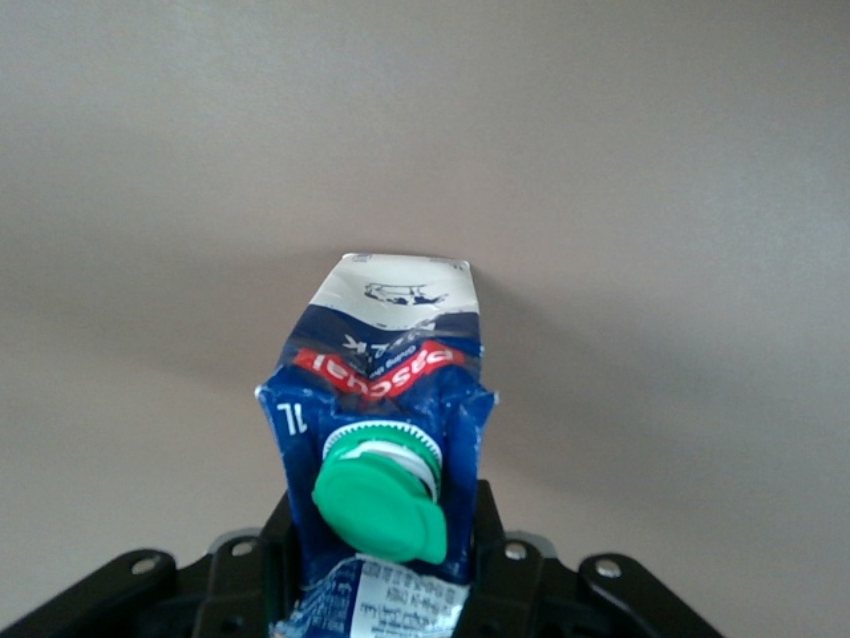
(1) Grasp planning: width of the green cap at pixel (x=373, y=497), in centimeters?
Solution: 2.9 centimeters
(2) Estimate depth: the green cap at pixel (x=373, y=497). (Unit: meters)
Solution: 0.119 meters
